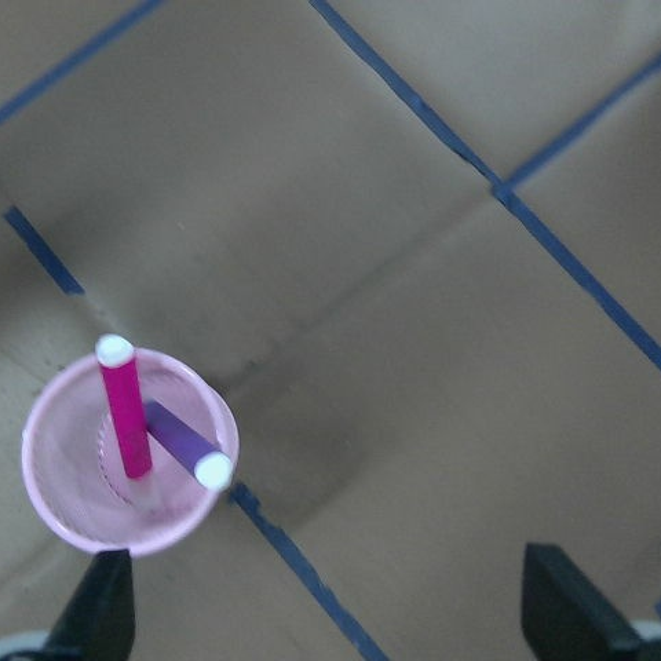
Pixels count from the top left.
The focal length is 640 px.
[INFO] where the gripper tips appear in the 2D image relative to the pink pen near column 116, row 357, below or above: below
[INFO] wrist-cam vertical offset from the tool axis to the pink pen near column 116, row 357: 1.5 in up
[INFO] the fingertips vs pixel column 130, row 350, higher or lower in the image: lower
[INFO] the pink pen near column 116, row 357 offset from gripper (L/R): 3.1 in left
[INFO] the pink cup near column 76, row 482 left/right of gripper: left
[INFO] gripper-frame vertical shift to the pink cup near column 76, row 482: 1.1 in down
